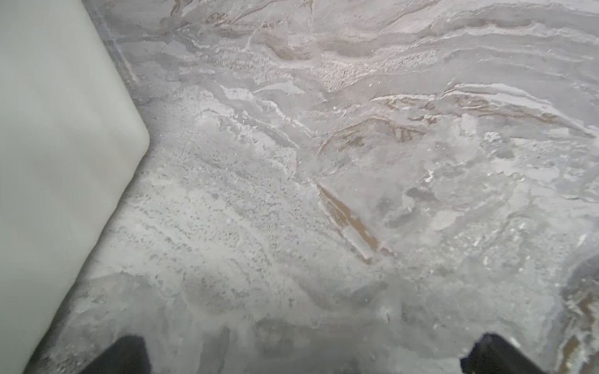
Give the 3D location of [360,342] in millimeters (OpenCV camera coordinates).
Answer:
(26, 60, 150)

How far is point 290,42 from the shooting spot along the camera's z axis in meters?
0.282

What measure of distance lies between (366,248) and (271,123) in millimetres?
103

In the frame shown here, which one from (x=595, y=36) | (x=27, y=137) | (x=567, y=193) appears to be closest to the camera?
(x=27, y=137)

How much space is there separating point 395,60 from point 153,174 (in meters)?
0.183

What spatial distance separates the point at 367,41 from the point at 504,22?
0.355ft

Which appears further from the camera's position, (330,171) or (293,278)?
(330,171)

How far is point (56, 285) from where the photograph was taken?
0.172m

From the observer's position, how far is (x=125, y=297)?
6.90 inches

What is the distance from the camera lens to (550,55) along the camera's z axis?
0.233m

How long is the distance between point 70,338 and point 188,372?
0.195 ft

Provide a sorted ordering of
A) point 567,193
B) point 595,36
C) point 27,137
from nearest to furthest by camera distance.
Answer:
point 27,137
point 567,193
point 595,36

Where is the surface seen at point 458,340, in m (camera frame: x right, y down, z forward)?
(0.065, 0.058, 0.145)

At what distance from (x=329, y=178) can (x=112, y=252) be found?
0.395 ft

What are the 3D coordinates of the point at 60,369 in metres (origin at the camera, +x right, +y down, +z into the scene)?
(-0.102, 0.072, 0.161)

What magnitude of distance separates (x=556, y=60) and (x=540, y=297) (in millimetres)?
167

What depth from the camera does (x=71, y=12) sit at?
0.154 metres

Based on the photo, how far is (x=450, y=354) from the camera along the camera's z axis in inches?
5.64

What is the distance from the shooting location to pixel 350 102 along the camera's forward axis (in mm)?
232

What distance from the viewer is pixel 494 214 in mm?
173

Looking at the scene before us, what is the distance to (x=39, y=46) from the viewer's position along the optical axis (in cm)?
14.2

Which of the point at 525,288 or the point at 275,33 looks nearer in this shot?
the point at 525,288

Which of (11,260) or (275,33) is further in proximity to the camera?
(275,33)
